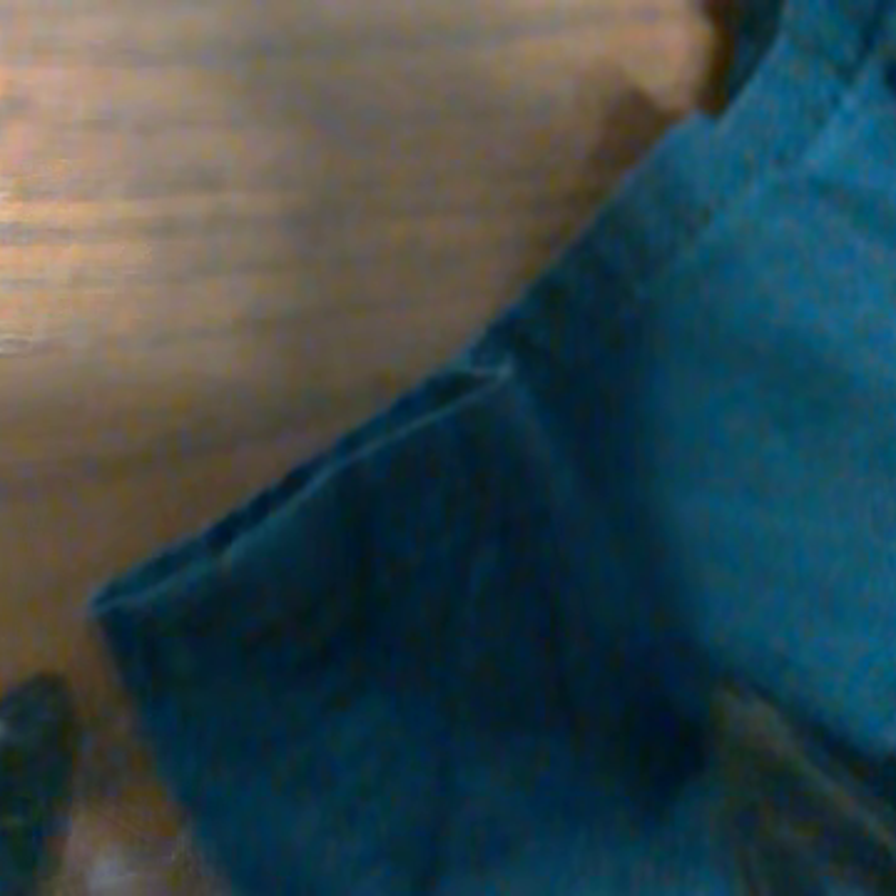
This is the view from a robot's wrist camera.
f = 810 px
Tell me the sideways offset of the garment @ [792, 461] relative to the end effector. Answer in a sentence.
Centering the tool tip on the garment @ [792, 461] calls for a sideways translation of 0.058 metres to the right.
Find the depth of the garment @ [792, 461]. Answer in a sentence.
In this image, the depth of the garment @ [792, 461] is roughly 0.115 metres.
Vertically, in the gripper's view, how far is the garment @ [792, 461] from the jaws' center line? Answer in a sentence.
To bring the jaws onto the garment @ [792, 461] vertically in the wrist view, the gripper should travel 0.021 metres up.
